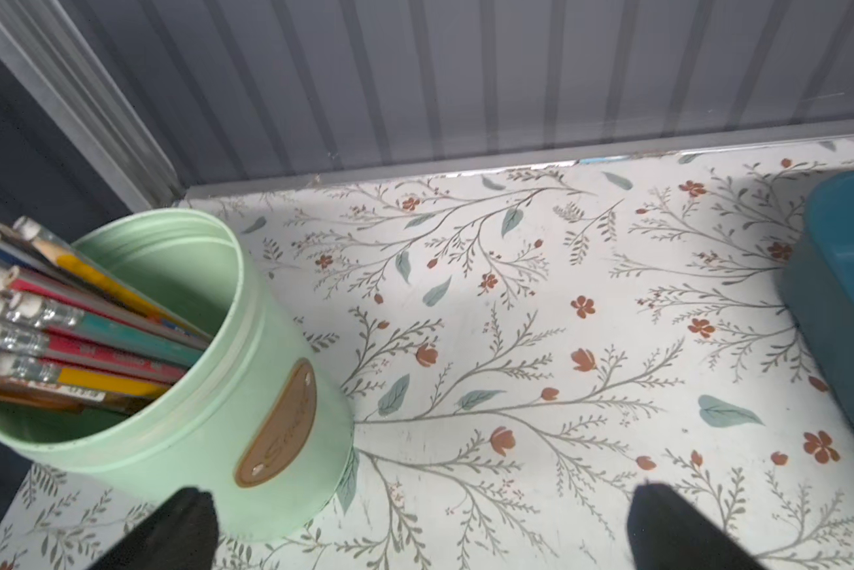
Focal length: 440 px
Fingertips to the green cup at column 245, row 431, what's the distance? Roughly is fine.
4 in

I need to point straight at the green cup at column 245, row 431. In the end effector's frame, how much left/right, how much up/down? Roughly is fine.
left 3 in; down 2 in

